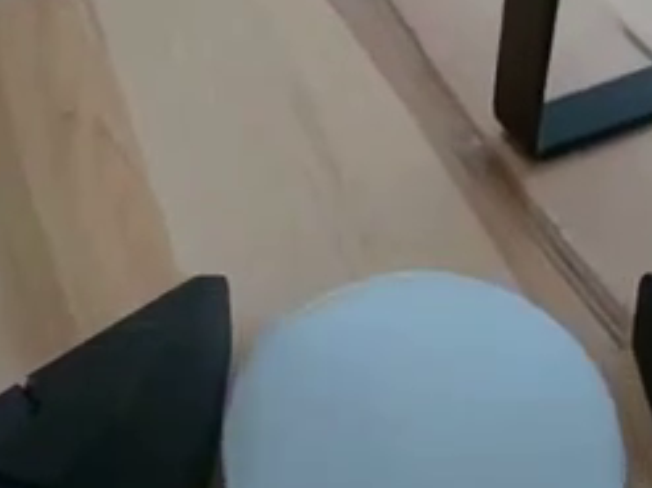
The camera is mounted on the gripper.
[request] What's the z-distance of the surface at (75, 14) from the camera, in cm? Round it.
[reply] Depth: 16 centimetres.
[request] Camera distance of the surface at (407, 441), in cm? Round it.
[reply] The camera is 10 centimetres from the surface at (407, 441).
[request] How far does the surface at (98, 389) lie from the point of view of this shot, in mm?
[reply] Estimated at 76 millimetres.
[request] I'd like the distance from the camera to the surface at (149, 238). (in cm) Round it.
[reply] 13 centimetres or so.
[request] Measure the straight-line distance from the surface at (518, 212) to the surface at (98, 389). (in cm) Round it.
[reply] 7 centimetres
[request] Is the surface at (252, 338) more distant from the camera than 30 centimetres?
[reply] No
